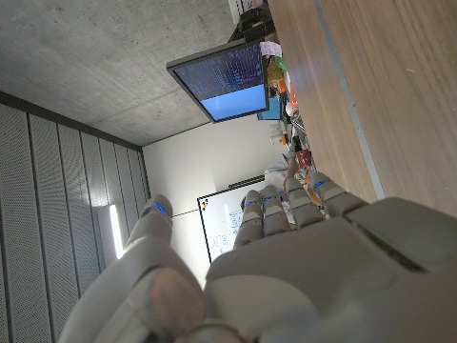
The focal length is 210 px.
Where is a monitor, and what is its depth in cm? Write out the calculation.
Pixel: (224, 80)
Edges: (188, 93), (266, 71)
Span in pixels = sqrt((266 - 188)^2 + (93 - 71)^2) = 81 px
Physical span ≈ 36.3 cm
Distance = focal length * physical span / span in pixels = 210 * 36.3 / 81 = 94.1 cm
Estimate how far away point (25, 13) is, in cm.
94.3
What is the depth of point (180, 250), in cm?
237.2
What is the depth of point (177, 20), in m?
1.16
